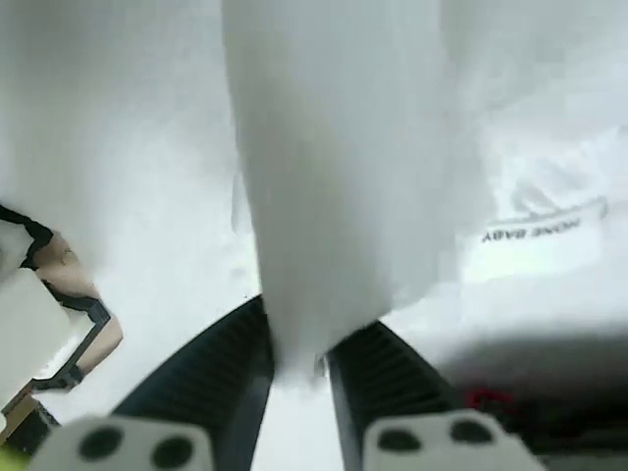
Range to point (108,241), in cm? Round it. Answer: It's about 21cm away.
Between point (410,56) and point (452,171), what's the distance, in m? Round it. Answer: It comes to 0.04m.
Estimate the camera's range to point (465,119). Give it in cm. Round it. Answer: Depth: 15cm.
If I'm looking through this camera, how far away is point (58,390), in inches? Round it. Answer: The camera is 11in from point (58,390).
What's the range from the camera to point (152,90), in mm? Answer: Its depth is about 167mm.
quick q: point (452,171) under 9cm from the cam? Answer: no
